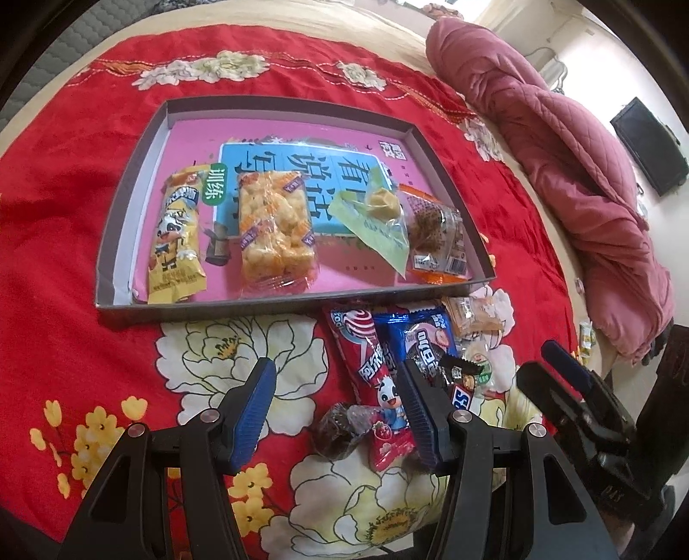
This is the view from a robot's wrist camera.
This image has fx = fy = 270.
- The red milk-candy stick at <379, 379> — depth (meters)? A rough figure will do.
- 0.15 meters.
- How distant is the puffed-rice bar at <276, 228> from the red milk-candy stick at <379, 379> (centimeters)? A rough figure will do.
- 11 centimeters.
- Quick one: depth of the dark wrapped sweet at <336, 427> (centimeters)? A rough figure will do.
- 13 centimeters.
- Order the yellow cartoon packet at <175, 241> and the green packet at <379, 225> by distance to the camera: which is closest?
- The yellow cartoon packet.
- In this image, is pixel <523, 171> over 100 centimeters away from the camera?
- No.
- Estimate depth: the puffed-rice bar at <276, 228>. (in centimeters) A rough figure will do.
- 16 centimeters.
